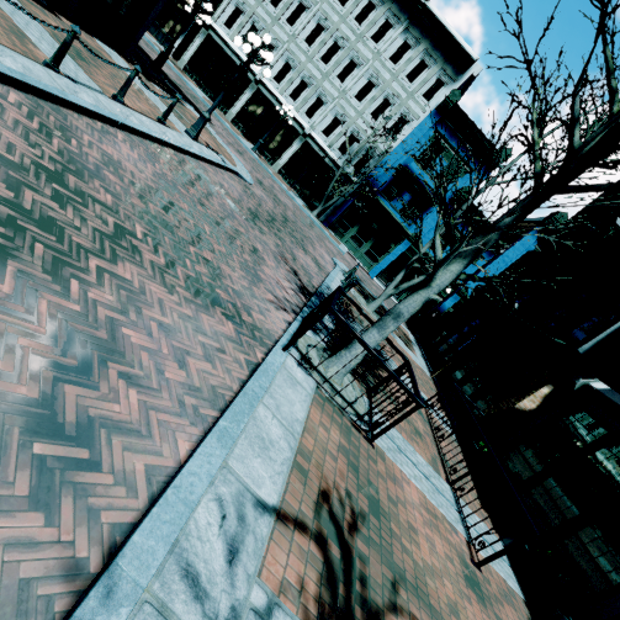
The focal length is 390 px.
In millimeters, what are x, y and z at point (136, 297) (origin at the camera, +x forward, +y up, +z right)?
(4221, 130, -1926)

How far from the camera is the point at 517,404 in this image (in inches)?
444

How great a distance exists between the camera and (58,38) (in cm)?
883

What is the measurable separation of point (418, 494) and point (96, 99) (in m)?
9.40

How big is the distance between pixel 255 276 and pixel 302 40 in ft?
86.0

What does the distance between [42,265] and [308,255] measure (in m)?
12.2

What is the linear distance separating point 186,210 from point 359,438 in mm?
5335

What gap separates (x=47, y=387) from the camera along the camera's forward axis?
8.50 feet

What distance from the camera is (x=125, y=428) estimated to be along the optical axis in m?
2.87

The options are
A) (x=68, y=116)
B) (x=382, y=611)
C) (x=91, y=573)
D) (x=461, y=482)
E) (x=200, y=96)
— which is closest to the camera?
(x=91, y=573)

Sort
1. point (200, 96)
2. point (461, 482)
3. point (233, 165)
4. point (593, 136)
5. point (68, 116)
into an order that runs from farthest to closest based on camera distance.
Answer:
point (200, 96) > point (233, 165) > point (461, 482) > point (68, 116) > point (593, 136)

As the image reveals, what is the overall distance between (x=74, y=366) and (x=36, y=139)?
378cm

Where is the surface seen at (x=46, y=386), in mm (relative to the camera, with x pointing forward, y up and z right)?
(2590, -536, -1847)

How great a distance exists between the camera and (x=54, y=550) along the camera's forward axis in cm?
194

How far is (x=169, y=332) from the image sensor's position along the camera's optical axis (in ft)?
14.0

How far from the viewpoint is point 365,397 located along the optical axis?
7665 millimetres

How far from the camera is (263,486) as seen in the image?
11.3 feet

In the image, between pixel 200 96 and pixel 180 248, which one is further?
pixel 200 96

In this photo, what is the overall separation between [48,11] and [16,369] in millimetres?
11807

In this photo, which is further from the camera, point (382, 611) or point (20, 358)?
point (382, 611)

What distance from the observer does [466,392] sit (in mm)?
14438

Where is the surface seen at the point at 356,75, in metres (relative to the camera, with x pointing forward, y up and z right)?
(27.63, 15.55, 2.99)

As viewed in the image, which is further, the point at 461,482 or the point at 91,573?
the point at 461,482
